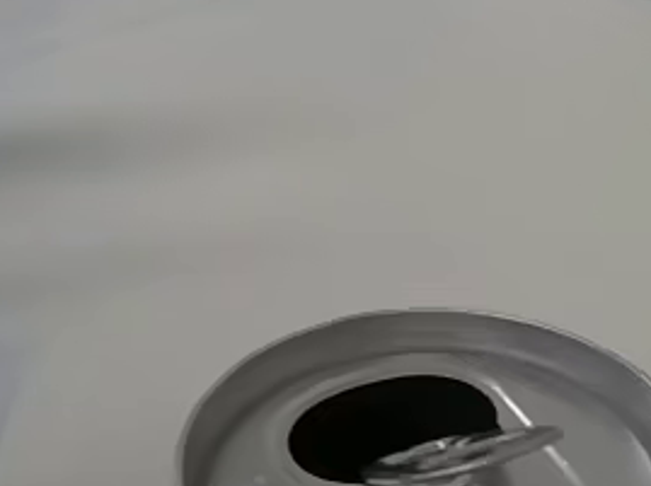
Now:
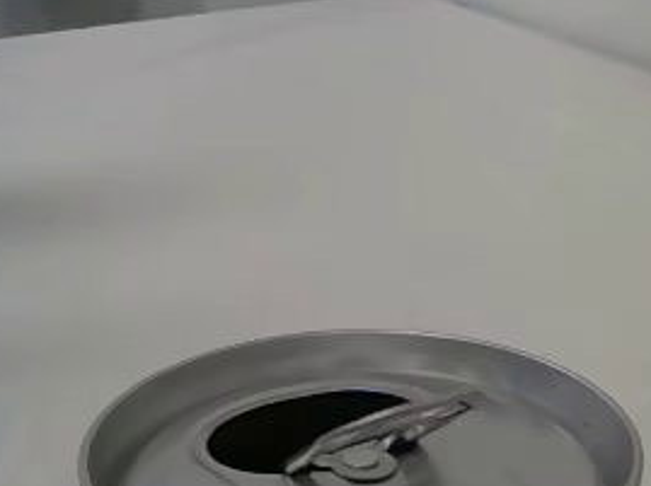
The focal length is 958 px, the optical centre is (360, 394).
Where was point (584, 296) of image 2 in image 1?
[626, 223]
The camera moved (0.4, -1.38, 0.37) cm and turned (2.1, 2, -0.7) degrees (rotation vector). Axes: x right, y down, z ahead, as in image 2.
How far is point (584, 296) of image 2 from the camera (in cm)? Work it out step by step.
In image 1: (626, 223)
Lens distortion: small
Without the rotation = (626, 223) rotated by (-2.1, -2, 0.7) degrees = (591, 263)
Disparity in y = 263 - 296 = -33 px
Pixels from centre = 263 - 394 = -131 px
Depth = (focal length * move down - pixels from centre * move ahead) / disparity = (958 * (-1.38) - (-131) * 0.37) / (-33) = (-1322.04 - (-48.47)) / (-33) = -1273.57 / (-33) = 38.6 cm
